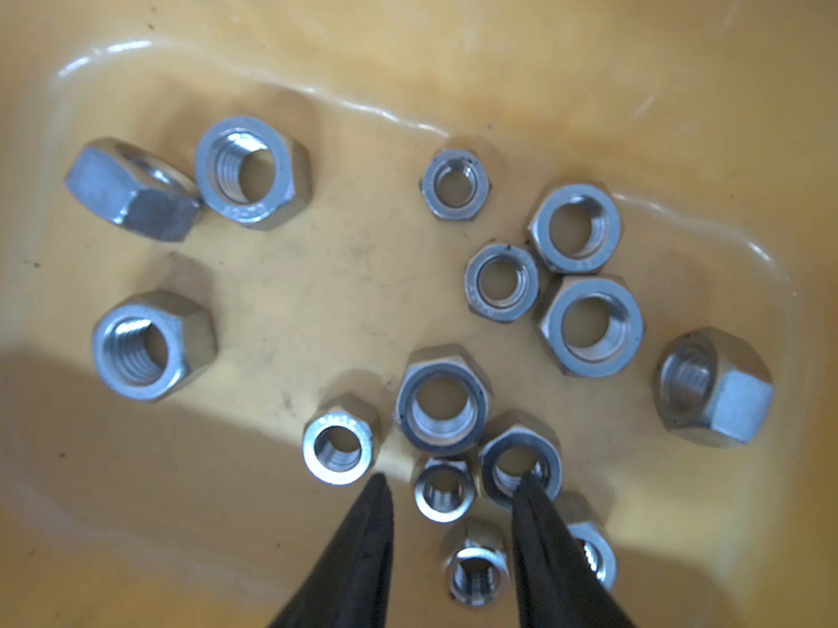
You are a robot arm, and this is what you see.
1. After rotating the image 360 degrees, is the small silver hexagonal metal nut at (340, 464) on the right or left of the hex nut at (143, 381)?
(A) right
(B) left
A
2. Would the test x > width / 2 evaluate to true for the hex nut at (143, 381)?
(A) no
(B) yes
A
